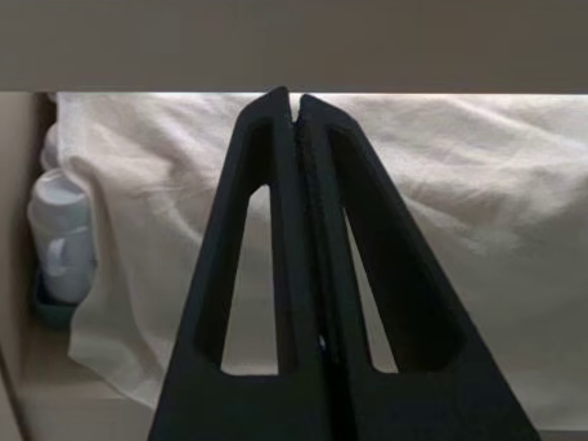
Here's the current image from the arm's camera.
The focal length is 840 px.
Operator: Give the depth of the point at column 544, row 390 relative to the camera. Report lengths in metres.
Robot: 0.87 m or so.
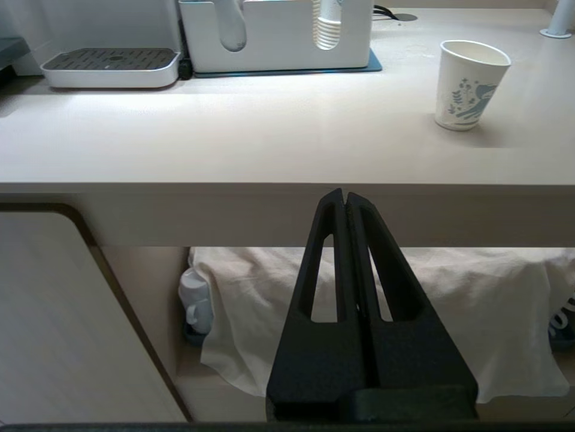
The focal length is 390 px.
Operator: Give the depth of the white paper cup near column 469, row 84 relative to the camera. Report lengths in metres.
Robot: 0.43 m or so.
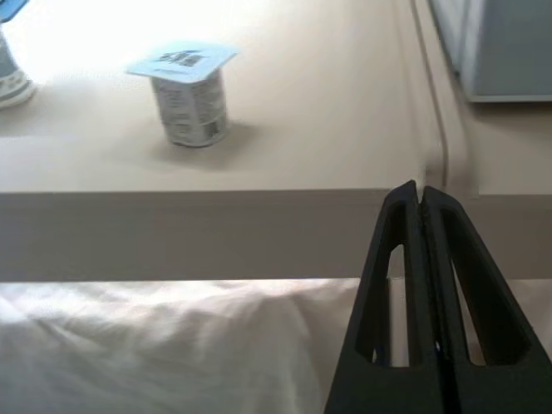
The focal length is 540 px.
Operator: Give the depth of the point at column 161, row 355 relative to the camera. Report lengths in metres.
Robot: 0.71 m or so.
